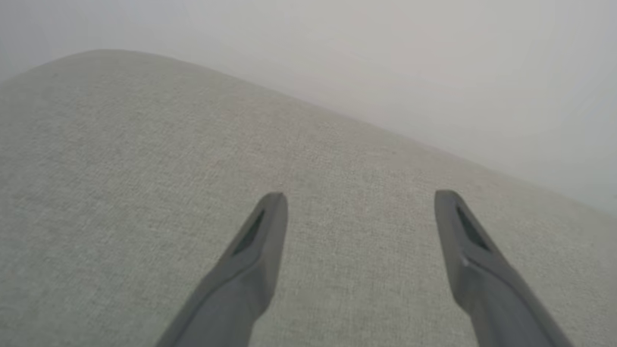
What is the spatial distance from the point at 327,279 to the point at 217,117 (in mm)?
191

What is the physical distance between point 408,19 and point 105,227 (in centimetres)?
46.8

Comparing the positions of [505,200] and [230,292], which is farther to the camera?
[505,200]

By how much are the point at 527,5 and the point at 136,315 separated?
57.7 centimetres

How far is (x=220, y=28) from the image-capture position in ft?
1.91

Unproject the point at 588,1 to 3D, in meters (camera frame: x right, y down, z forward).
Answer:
(0.403, -0.247, 0.461)

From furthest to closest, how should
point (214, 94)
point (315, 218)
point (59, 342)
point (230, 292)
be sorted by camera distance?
point (214, 94), point (315, 218), point (59, 342), point (230, 292)

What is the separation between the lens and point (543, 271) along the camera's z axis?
27.7 cm

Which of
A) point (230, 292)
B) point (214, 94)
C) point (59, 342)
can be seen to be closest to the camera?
point (230, 292)

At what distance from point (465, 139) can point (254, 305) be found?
24.25 inches

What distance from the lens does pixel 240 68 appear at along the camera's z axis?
61.1 centimetres

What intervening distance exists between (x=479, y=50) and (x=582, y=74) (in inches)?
6.92

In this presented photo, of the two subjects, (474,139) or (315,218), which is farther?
(474,139)

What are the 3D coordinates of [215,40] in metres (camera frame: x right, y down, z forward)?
(-0.143, -0.209, 0.594)

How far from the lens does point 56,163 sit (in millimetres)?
267

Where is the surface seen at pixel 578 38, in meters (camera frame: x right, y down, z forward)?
(0.407, -0.204, 0.492)

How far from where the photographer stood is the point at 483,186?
1.176 feet

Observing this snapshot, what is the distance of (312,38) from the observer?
565 millimetres

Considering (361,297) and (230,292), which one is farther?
(361,297)

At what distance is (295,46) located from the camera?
579 millimetres

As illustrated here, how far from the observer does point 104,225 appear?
0.23m

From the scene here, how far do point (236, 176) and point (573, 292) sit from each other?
0.894 ft

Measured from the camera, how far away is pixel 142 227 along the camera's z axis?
238mm
